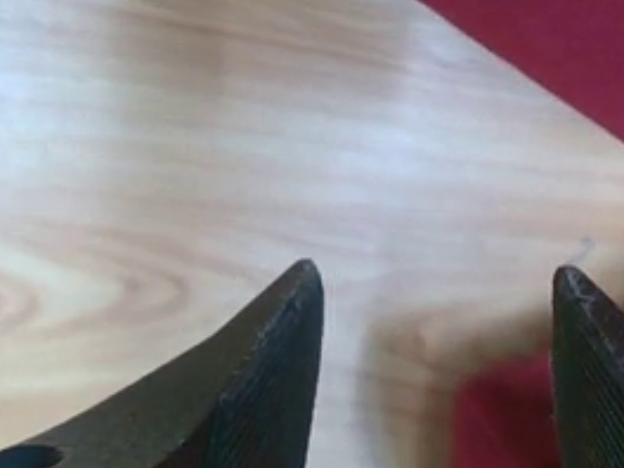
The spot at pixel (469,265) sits 20.7 cm from the camera.
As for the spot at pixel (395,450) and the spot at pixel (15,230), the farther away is the spot at pixel (395,450).
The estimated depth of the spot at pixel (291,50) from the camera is 17.4 cm.
